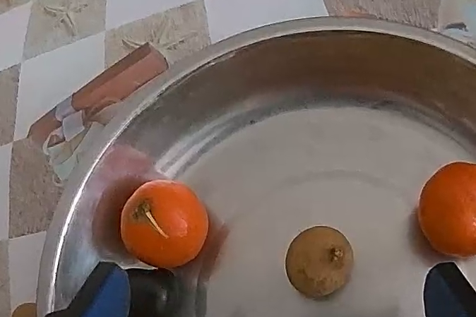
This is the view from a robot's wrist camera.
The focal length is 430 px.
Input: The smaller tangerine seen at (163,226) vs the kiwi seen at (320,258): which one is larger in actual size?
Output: smaller tangerine
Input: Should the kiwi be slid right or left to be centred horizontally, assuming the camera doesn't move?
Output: left
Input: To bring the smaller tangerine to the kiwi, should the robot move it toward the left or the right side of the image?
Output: right
